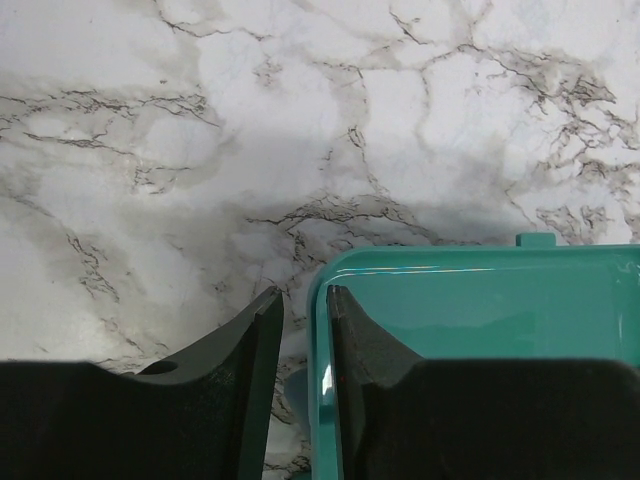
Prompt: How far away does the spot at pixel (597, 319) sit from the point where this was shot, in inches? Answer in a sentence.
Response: The distance between the lens and the spot at pixel (597, 319) is 8.7 in.

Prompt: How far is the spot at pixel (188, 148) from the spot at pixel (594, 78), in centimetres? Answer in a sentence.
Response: The actual distance between the spot at pixel (188, 148) and the spot at pixel (594, 78) is close to 27.9 cm.

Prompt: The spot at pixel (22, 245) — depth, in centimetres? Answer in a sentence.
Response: The spot at pixel (22, 245) is at a depth of 19.4 cm.

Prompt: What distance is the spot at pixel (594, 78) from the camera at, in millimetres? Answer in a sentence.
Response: From where the picture was taken, the spot at pixel (594, 78) is about 273 mm away.

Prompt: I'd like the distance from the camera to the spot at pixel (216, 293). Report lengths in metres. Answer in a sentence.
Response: In this image, the depth of the spot at pixel (216, 293) is roughly 0.225 m.

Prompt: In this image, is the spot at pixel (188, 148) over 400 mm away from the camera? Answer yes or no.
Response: No.

